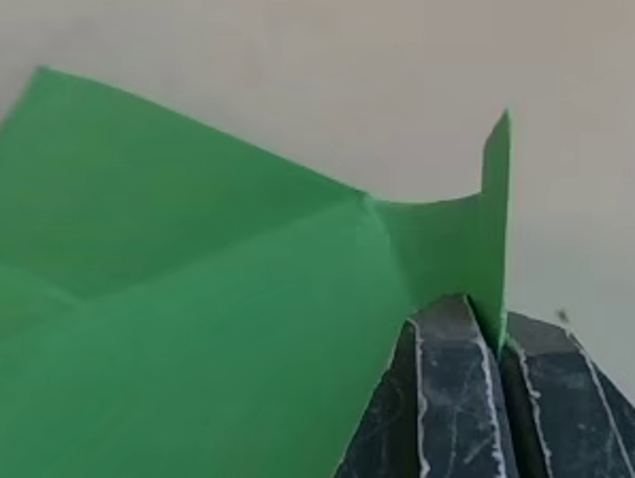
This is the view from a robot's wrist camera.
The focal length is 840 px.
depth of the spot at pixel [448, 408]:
3 in
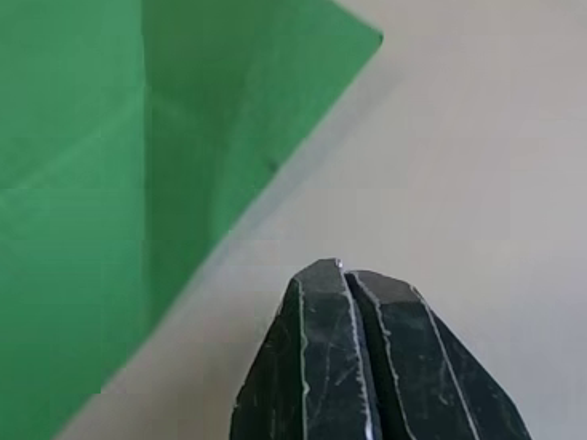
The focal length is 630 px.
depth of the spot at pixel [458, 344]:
3 in
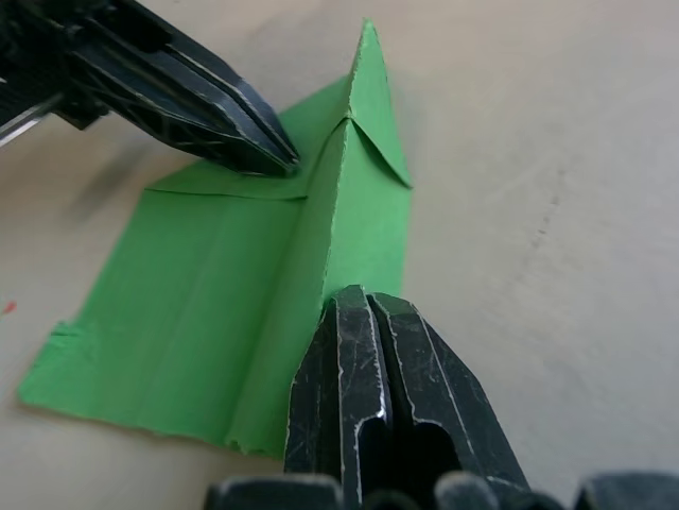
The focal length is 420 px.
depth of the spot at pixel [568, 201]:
4 in
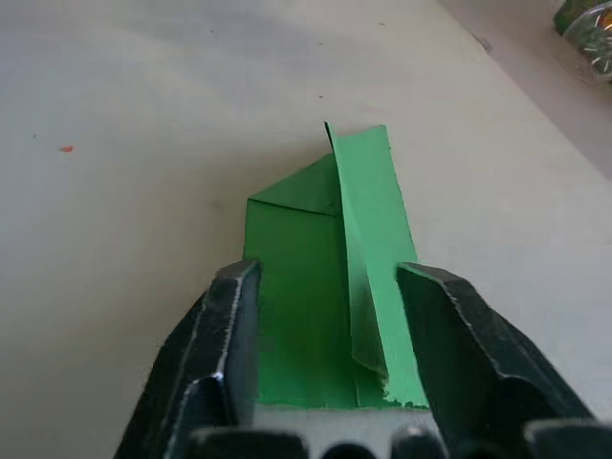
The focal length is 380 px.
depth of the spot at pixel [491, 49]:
12 in
